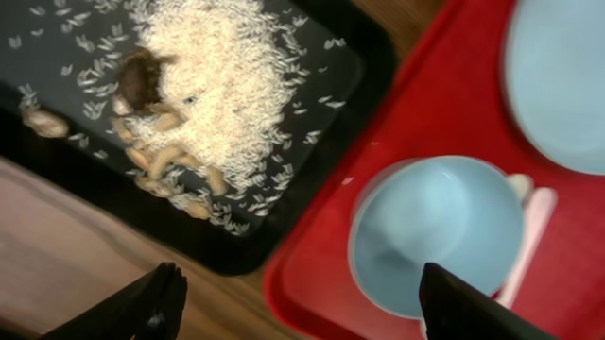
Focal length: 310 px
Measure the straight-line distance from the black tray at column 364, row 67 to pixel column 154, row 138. about 0.155 metres
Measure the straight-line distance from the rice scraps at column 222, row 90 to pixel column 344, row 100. about 0.085 metres
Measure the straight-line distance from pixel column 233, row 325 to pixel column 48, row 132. about 0.206 metres
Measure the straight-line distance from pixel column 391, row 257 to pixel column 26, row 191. about 0.283 metres
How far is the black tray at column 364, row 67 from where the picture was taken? about 0.213 metres
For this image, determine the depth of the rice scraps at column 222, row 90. about 0.209 metres
